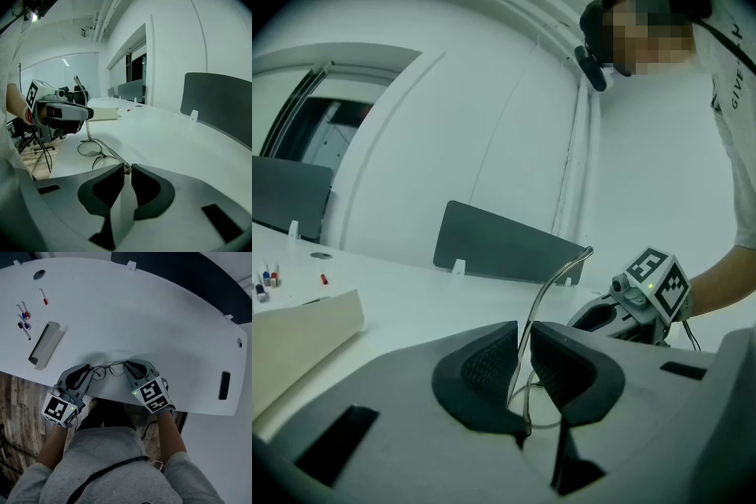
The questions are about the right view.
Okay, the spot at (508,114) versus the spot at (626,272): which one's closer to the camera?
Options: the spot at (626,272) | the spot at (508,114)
the spot at (626,272)

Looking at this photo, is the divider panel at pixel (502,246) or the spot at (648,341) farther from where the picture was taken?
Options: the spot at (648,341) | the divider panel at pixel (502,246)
the divider panel at pixel (502,246)

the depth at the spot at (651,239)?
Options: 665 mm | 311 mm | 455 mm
665 mm

